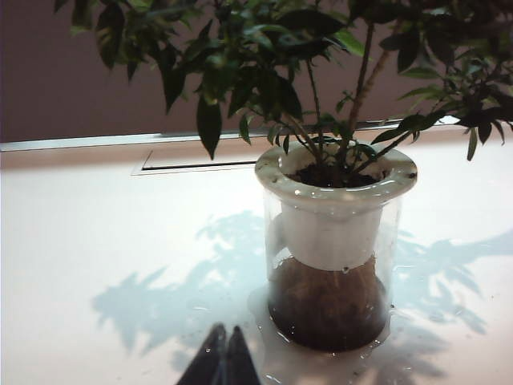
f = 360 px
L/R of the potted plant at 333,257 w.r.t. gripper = Right.
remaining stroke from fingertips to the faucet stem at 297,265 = Can't see any faucet stem.
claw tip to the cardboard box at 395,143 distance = Not in this picture.
